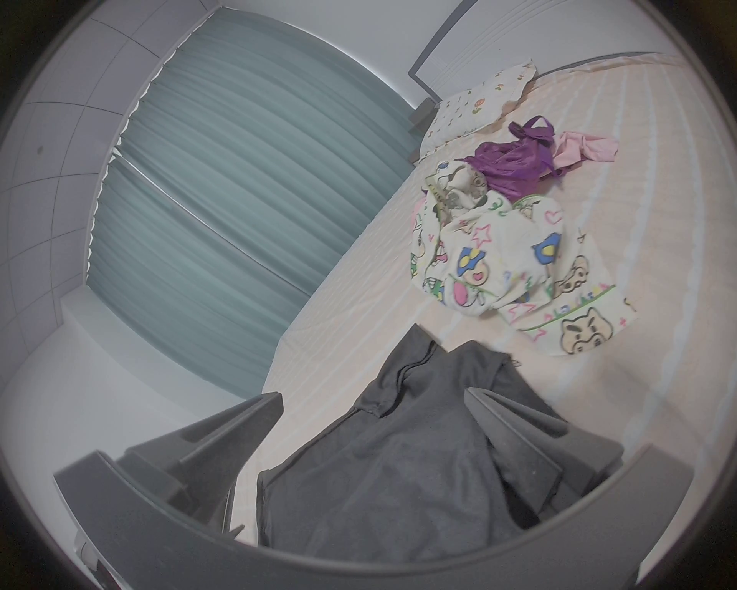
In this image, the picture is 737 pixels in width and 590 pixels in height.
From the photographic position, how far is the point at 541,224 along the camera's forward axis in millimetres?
152

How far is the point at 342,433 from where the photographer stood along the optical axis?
286mm

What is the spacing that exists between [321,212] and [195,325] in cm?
161.9

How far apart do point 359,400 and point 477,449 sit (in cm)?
19.9

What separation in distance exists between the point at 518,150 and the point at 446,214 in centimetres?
16.4

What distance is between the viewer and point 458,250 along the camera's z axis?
0.21 metres

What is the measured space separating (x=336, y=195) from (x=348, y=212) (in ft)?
0.52

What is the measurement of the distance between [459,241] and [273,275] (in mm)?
1581

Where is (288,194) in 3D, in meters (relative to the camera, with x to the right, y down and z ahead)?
(-0.585, -0.742, 1.312)

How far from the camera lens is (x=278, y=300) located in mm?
1621

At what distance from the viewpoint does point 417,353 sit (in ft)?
0.84

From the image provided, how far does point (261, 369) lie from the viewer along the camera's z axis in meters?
1.88

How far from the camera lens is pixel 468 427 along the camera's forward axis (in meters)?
0.16

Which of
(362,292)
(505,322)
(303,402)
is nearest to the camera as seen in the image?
(505,322)

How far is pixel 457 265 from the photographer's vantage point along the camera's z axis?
20.9cm

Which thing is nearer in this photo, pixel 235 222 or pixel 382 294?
pixel 382 294

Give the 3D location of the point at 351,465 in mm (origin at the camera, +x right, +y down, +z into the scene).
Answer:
(-23, 242, 230)

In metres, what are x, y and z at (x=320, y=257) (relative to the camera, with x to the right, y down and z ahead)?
(-0.379, -0.301, 1.546)

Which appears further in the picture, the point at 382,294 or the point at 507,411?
the point at 382,294

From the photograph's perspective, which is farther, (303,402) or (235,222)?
(235,222)

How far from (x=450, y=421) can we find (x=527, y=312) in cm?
13.0

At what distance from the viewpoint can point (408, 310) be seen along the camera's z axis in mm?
363

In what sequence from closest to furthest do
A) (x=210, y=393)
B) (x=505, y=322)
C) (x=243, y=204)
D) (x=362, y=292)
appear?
(x=505, y=322) < (x=362, y=292) < (x=243, y=204) < (x=210, y=393)
